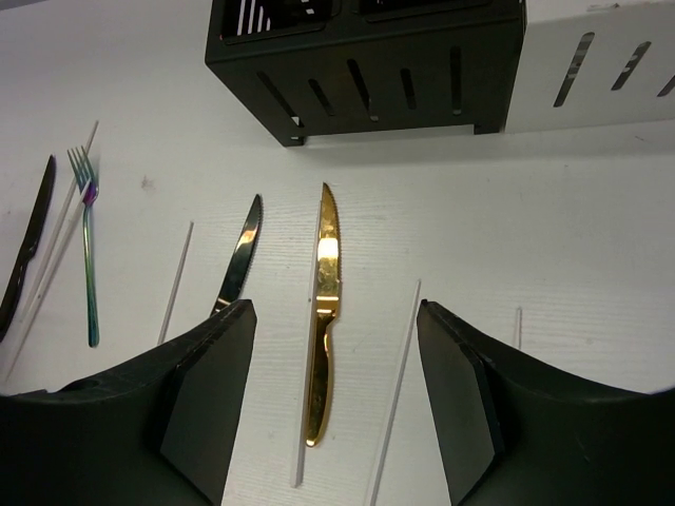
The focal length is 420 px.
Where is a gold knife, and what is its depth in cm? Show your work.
Position in the image: (320, 397)
Edge pixels: (316, 445), (333, 198)
Apparent size = √((333 - 316)² + (445 - 198)²) = 248 px
Physical size ≈ 20.2 cm
Depth = focal length · physical size / apparent size = 420 · 20.2 / 248 = 34.2 cm
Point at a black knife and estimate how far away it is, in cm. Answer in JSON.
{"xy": [29, 247], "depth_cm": 45.1}
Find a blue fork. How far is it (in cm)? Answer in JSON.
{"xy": [80, 163], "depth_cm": 45.5}
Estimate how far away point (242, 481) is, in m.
0.338
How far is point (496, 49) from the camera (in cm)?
23.2
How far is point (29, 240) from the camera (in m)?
0.452
